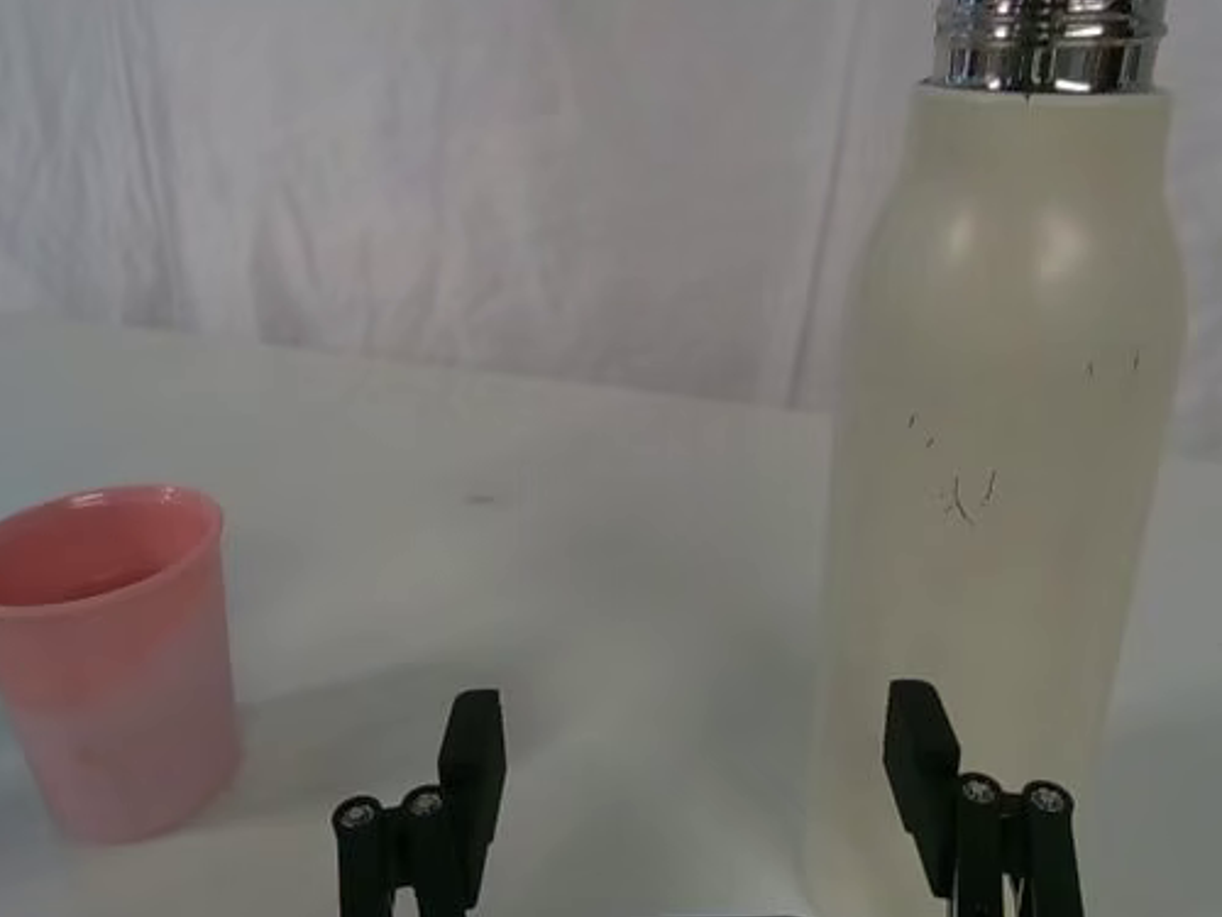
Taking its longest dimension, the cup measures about 10cm.
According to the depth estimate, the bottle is 17cm from the camera.
